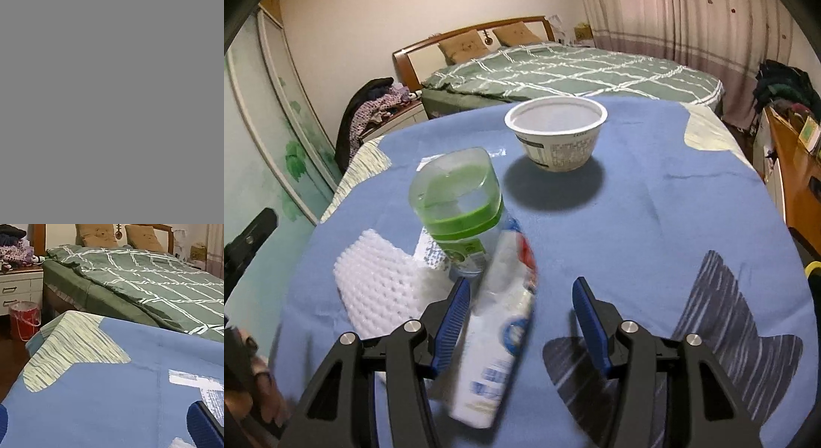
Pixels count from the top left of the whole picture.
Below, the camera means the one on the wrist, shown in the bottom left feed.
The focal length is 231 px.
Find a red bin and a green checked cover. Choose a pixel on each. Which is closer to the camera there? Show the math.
Red bin: pixel (23, 319), depth ≈ 173.1 cm
Green checked cover: pixel (172, 291), depth ≈ 140.3 cm
Depths: 140.3 < 173.1
Answer: green checked cover
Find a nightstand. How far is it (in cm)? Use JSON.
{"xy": [6, 293], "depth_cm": 173.9}
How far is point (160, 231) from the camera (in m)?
2.663
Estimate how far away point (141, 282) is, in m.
1.495
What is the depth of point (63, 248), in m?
2.007
